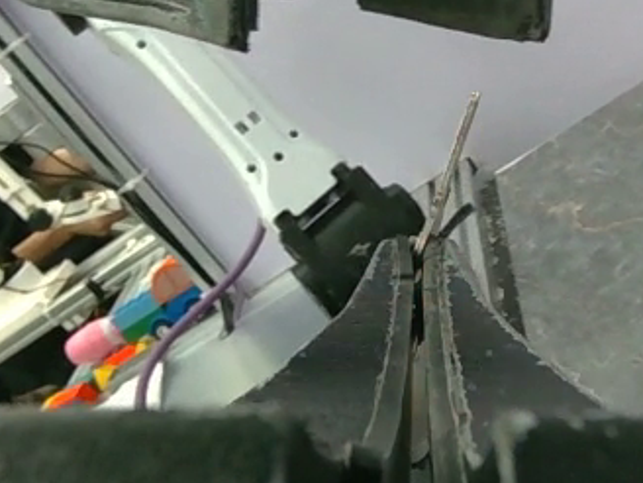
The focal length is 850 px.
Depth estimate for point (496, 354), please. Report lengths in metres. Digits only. 0.091
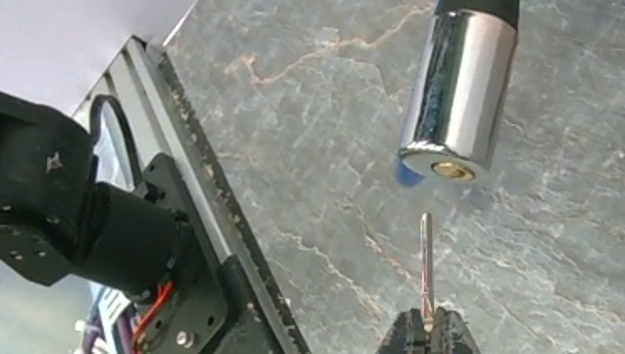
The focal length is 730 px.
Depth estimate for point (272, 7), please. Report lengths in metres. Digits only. 0.581
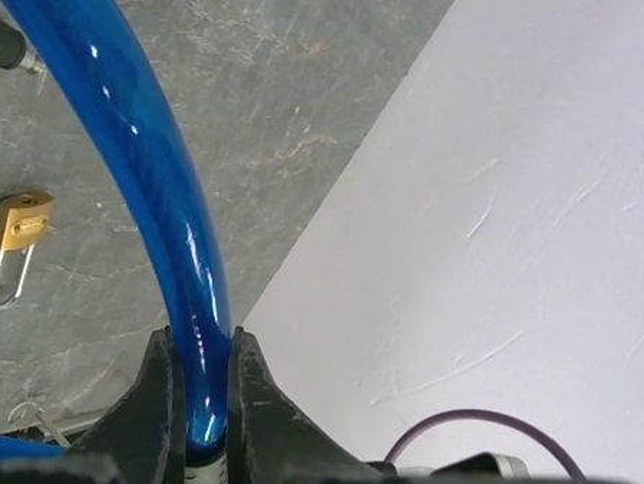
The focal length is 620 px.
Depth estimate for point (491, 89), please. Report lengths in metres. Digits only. 0.796
